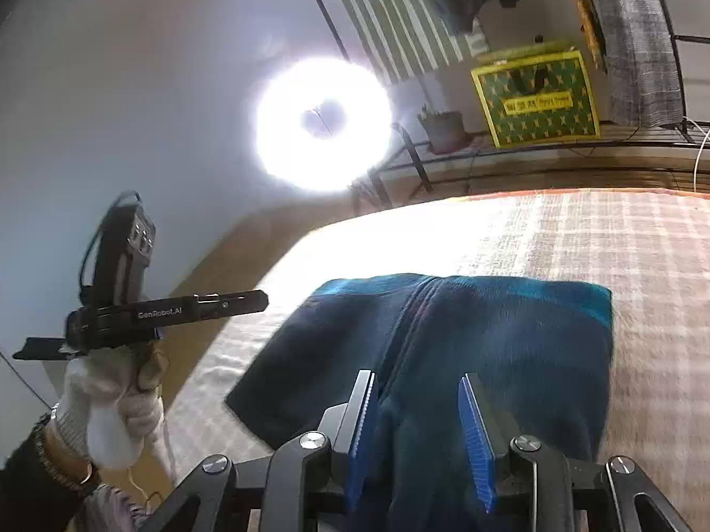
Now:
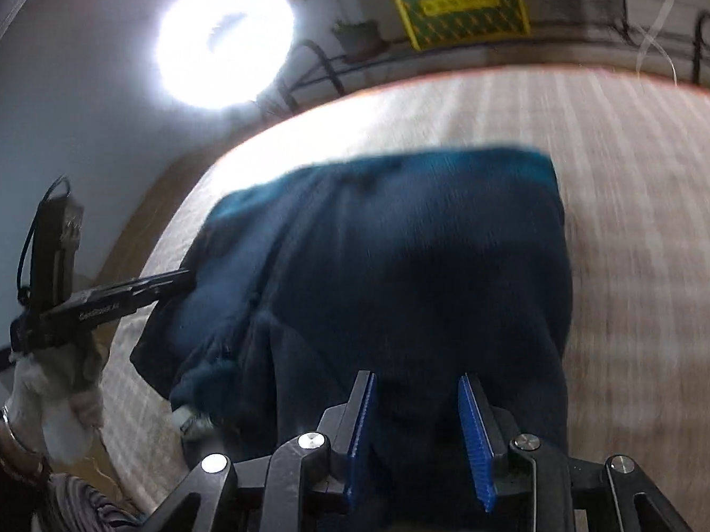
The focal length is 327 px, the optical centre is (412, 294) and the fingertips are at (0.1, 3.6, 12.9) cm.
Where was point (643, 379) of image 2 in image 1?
[657, 475]
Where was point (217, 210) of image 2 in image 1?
[324, 288]
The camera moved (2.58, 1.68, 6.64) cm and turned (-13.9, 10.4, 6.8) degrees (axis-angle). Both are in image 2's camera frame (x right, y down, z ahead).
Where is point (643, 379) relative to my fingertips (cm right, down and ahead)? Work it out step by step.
Same point in image 1: (657, 475)
Lens distortion: too large to triangulate
Depth by eye ~ 13.9 cm
Right of the camera ~ 12.4 cm
Down from the camera ~ 4.6 cm
Offset = (right, down, depth) - fingertips = (12.4, 4.6, 13.9) - (0.1, 3.6, 12.9) = (12.3, 1.0, 1.0) cm
Is that point where the fingertips would close? no
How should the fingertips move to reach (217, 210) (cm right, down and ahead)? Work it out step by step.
Same point in image 1: (324, 288)
Lens distortion: too large to triangulate
Depth by eye ~ 25.3 cm
Right of the camera ~ -17.9 cm
Down from the camera ~ -7.7 cm
Offset = (right, down, depth) - fingertips = (-17.9, -7.7, 25.3) - (0.1, 3.6, 12.9) = (-18.0, -11.3, 12.4) cm
Is that point where the fingertips would close? no
